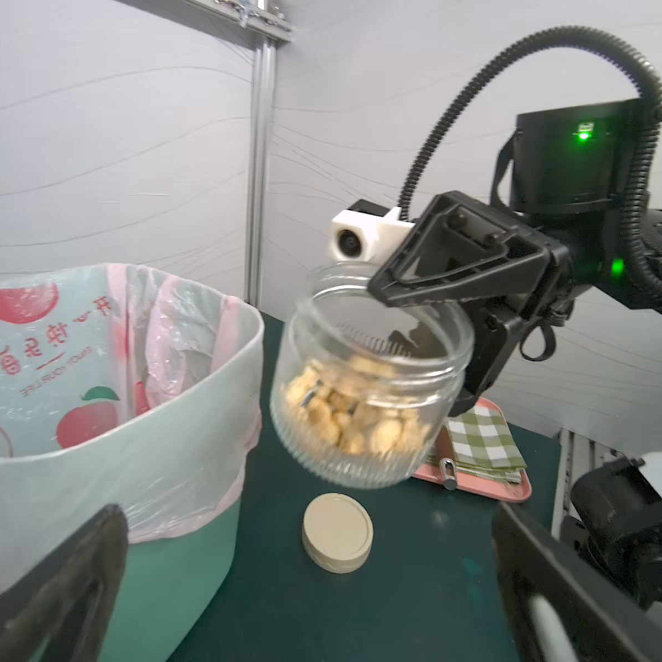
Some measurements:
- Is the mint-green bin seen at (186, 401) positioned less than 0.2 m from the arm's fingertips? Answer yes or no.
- yes
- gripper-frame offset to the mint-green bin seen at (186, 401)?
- left 0.067 m, down 0.042 m, forward 0.101 m
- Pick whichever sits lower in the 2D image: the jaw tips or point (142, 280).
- the jaw tips
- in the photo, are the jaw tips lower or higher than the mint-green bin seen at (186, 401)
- lower
